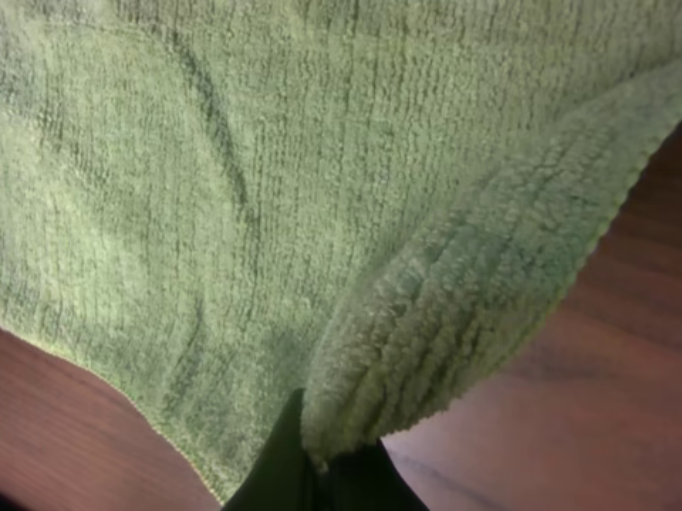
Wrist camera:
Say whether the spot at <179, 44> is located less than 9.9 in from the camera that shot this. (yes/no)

Yes

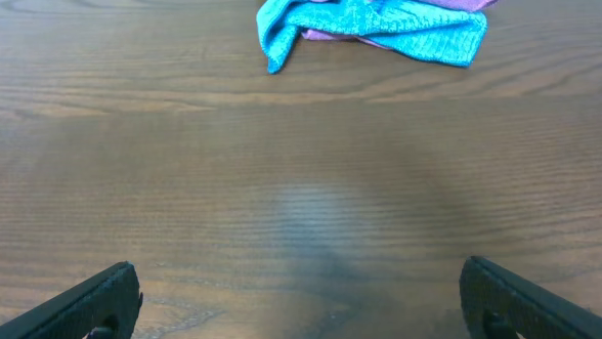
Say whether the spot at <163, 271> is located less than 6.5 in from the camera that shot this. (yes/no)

No

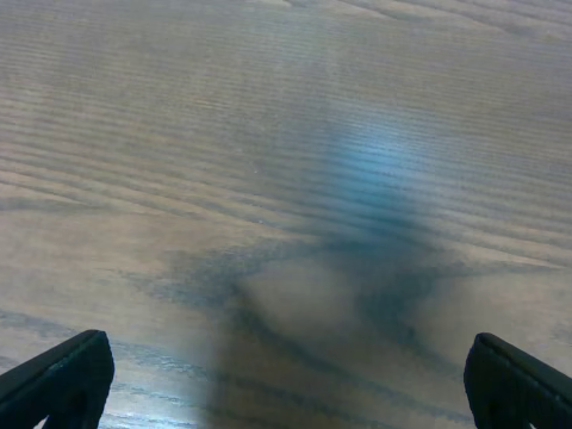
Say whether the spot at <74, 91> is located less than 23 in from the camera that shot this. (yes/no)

Yes

